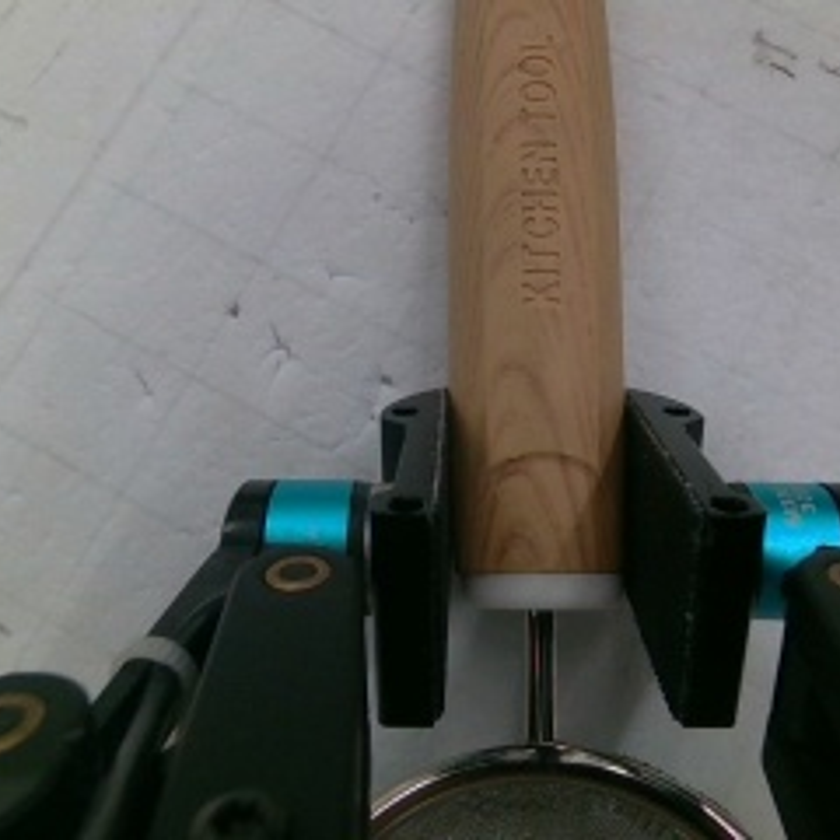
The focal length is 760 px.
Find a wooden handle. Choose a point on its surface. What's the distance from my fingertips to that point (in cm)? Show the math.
Where the fingertips would meet: at (527, 470), depth ≈ 11.4 cm
Wooden handle: at (537, 253), depth ≈ 8.9 cm
Forward = object depth - fingertip depth = 8.9 - 11.4 = -2.5 cm
Right of the fingertips ≈ -0.1 cm
Down from the fingertips ≈ -2.7 cm
Straight-line distance = sqrt(forward^2 + right^2 + down^2) = sqrt((-2.5)^2 + (-0.1)^2 + (-2.7)^2) = 3.7 cm
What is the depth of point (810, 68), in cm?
12.3
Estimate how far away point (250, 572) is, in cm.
6.7
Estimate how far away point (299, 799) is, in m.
0.046
